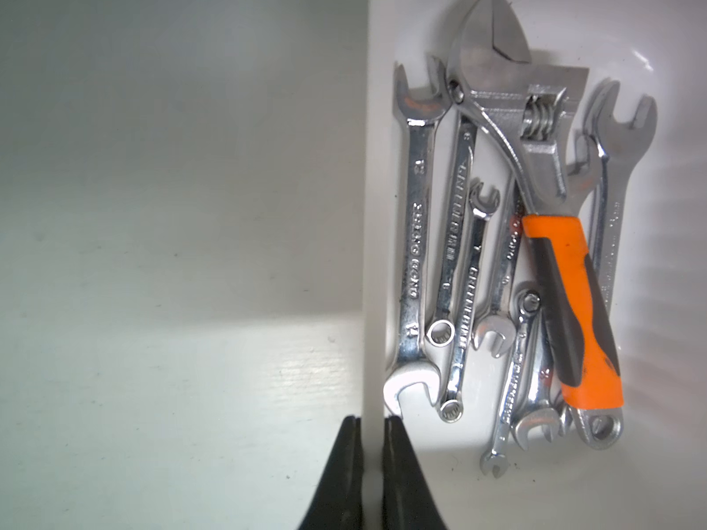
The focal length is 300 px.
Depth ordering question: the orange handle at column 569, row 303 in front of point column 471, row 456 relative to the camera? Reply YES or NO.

YES

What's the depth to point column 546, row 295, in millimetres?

about 135 millimetres

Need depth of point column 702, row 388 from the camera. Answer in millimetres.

about 127 millimetres

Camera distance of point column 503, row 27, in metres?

about 0.118 metres

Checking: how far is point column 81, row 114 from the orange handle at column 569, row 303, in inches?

about 8.7 inches

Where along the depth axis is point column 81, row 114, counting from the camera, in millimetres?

about 126 millimetres

